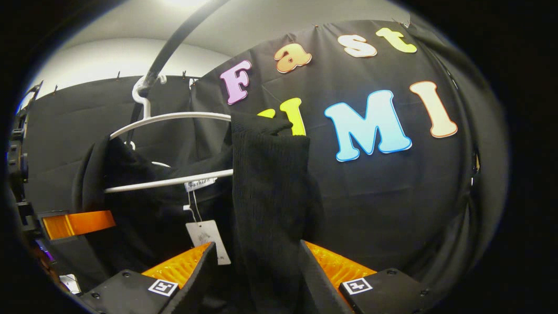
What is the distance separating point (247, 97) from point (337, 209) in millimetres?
875

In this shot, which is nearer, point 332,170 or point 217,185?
point 217,185

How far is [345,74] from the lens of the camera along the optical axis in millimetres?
669

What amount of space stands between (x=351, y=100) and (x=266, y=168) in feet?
2.221

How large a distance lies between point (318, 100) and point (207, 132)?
32.31 inches

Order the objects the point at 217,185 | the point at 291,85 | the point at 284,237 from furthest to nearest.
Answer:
the point at 291,85 > the point at 217,185 > the point at 284,237

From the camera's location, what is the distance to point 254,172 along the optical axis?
0.152 m

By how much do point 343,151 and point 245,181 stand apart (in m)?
0.595

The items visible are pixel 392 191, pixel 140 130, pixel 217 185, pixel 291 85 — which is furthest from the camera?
pixel 140 130

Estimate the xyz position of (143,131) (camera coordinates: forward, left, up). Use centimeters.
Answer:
(107.2, 114.6, 29.6)

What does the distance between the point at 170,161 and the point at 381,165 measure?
141.2cm

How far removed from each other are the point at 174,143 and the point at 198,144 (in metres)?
0.267

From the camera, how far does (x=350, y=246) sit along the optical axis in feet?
1.959

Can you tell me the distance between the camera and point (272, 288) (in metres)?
0.135

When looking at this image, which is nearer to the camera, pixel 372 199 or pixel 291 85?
pixel 372 199

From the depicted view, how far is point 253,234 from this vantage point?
14.5 centimetres

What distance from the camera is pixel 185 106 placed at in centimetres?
132.1

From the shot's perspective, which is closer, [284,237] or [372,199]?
[284,237]

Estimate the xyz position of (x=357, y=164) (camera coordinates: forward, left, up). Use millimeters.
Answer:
(628, -321, -28)

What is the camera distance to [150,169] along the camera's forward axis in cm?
20.4

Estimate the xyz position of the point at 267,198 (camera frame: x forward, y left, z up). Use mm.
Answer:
(149, 10, -43)

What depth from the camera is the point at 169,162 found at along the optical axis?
3.754ft

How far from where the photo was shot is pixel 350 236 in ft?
1.988
